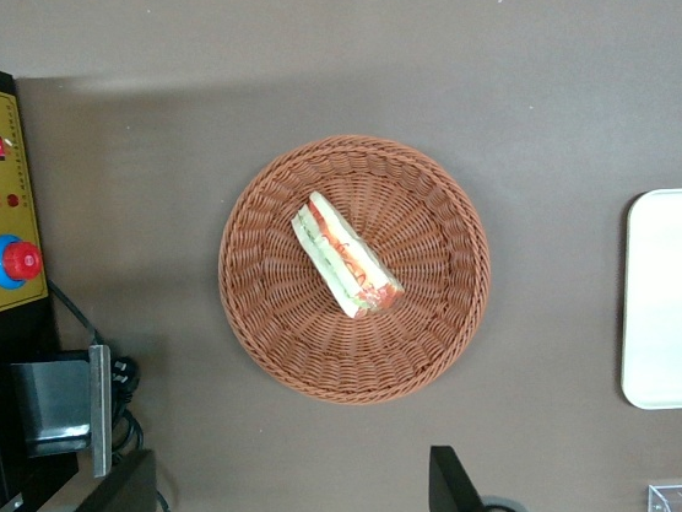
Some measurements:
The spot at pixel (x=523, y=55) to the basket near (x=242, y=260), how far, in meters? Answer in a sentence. The real-world distance between the spot at pixel (x=523, y=55) and the basket near (x=242, y=260) is approximately 0.388 meters.
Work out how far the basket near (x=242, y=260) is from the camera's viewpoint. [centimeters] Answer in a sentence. From where the picture was taken, the basket near (x=242, y=260) is about 53.6 centimeters away.
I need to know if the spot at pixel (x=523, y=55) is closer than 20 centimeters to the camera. nope
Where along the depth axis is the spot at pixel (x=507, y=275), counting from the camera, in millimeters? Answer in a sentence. From the viewpoint of this photo, the spot at pixel (x=507, y=275) is 558 millimeters away.
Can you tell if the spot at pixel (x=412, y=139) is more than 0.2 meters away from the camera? yep
